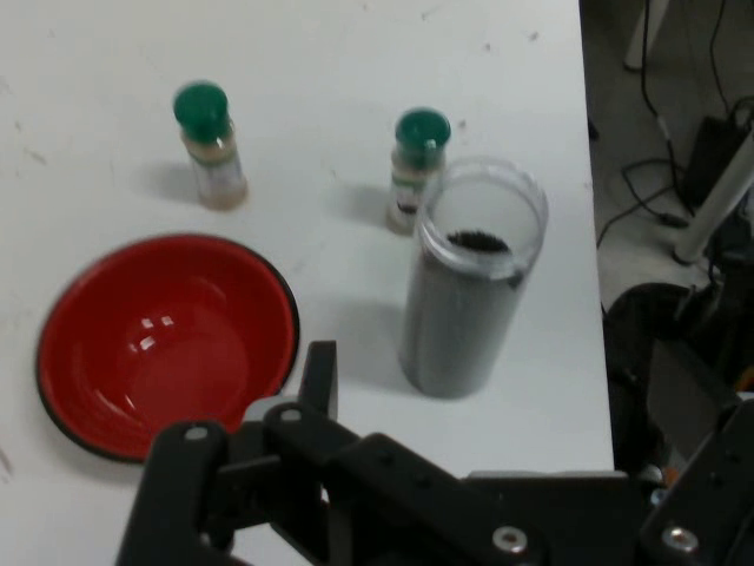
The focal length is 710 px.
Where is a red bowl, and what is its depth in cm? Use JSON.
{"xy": [177, 329], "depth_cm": 48.9}
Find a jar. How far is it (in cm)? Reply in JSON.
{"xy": [200, 106], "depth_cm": 47.3}
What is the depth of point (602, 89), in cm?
137.9
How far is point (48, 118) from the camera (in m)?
0.60
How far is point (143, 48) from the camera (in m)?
0.65
